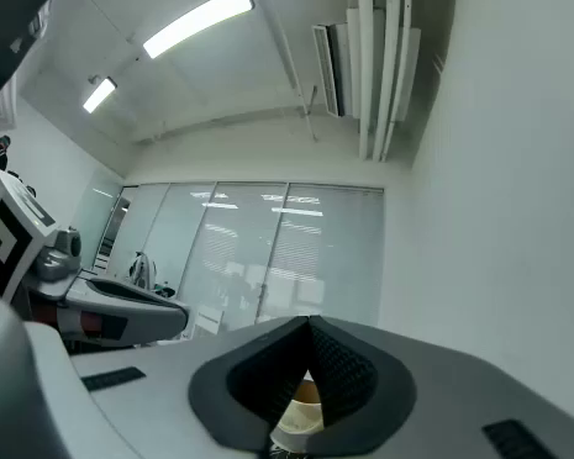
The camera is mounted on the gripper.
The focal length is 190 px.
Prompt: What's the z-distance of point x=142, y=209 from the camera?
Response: About 297.6 cm from the camera.

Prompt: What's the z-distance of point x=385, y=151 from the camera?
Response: About 171.2 cm from the camera.

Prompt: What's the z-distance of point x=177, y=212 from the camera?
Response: About 260.4 cm from the camera.

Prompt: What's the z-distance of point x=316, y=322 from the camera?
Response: About 9.9 cm from the camera.

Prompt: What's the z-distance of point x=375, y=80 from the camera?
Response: About 113.0 cm from the camera.

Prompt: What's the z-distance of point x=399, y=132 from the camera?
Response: About 191.0 cm from the camera.

